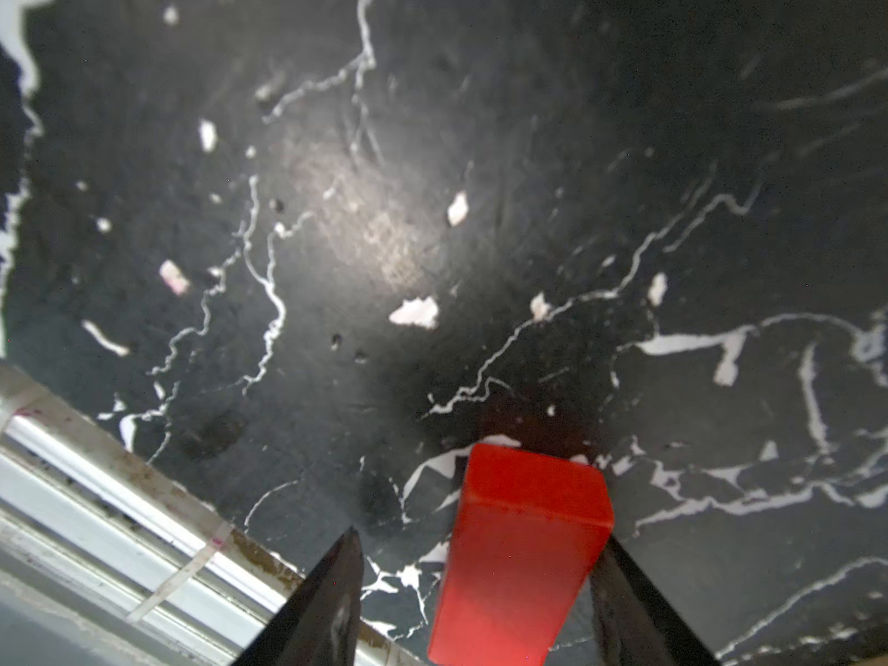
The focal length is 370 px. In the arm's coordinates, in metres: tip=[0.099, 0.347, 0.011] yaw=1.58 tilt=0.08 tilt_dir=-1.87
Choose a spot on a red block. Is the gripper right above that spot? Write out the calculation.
Red block: at (521, 548)
Where the gripper would land: (479, 550)
Offset right in the image: about 0.009 m
Offset up in the image: about 0.018 m
Image right, in the arm's axes = (cos(yaw), sin(yaw)) = (cos(1.58), sin(1.58)) = (-0.009, 1.000)
Image up, in the arm's axes = (-sin(yaw), cos(yaw)) = (-1.000, -0.009)
Move = offset right * image right + offset up * image up = 0.009 * (-0.009, 1.000) + 0.018 * (-1.000, -0.009) = (-0.018, 0.009) m
New position = tip + move = (0.099, 0.347) + (-0.018, 0.009) = (0.081, 0.356) m
Length of the move = sqrt((-0.018)^2 + 0.009^2) = 0.02012 m
Lined up (within 0.02 m)? 0.02012 >= 0.02, so no
